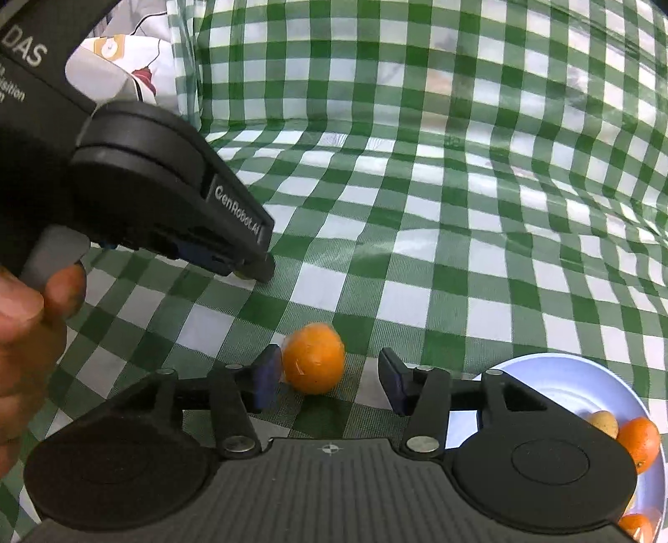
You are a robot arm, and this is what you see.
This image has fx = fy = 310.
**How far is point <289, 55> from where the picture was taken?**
33.1 centimetres

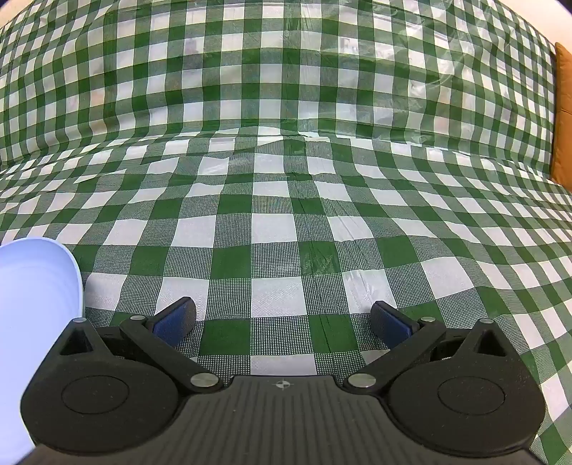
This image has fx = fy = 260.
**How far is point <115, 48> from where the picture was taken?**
29.9 centimetres

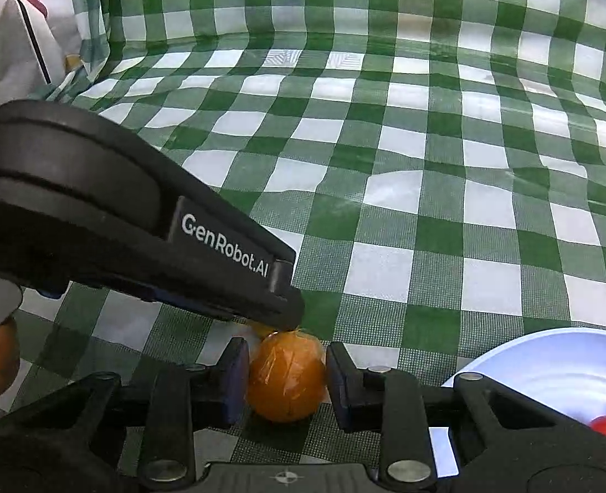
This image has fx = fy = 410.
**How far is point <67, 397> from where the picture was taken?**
7.5 centimetres

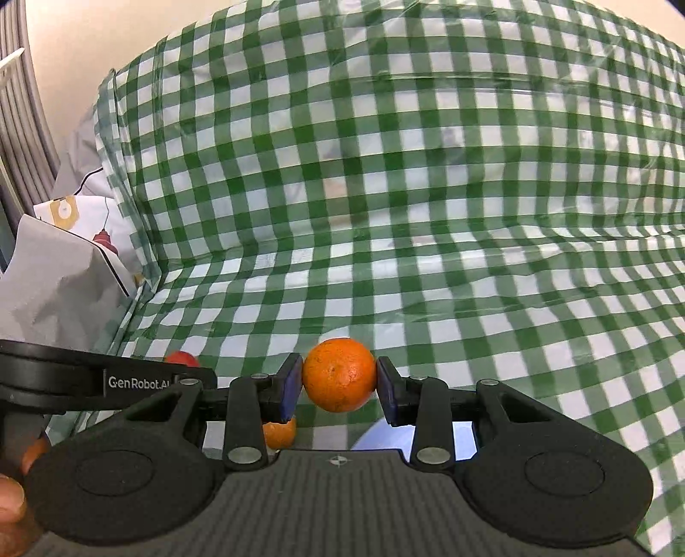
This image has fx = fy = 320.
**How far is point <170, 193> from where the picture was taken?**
46.4 centimetres

